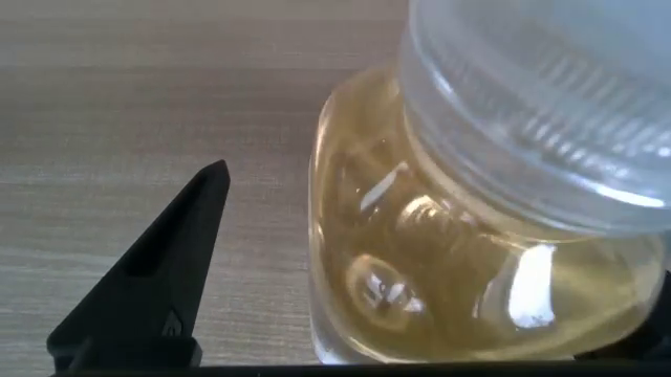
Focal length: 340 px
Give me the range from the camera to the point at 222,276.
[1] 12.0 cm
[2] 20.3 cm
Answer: [2] 20.3 cm
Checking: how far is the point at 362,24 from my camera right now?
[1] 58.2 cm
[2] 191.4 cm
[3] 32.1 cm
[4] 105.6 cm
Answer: [3] 32.1 cm
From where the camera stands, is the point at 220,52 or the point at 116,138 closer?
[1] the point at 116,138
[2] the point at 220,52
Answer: [1] the point at 116,138
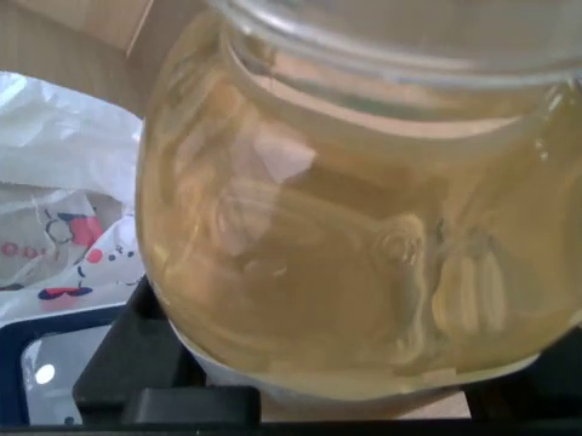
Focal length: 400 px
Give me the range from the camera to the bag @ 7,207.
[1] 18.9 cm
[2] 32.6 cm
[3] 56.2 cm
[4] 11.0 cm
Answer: [2] 32.6 cm
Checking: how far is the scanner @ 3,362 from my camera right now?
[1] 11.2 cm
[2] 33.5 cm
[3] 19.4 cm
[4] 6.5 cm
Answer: [3] 19.4 cm
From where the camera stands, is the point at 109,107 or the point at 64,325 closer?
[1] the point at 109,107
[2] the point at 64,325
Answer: [2] the point at 64,325
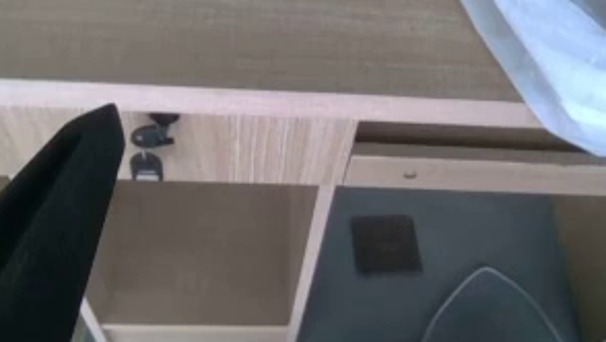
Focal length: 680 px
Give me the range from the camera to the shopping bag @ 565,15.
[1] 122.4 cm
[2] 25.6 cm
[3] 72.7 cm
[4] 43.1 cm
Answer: [4] 43.1 cm
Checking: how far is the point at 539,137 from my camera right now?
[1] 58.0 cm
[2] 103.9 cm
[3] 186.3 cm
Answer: [1] 58.0 cm
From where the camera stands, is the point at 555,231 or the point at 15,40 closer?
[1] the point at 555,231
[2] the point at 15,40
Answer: [2] the point at 15,40
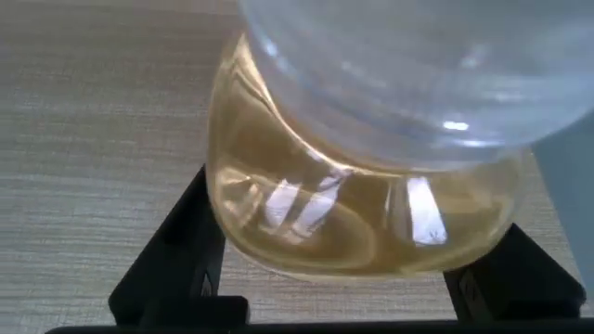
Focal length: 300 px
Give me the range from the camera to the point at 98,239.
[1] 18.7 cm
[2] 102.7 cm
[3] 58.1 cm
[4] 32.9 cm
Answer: [1] 18.7 cm
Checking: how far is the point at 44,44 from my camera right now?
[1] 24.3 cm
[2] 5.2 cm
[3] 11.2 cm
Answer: [1] 24.3 cm
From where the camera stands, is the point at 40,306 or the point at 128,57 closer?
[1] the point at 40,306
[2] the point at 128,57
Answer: [1] the point at 40,306
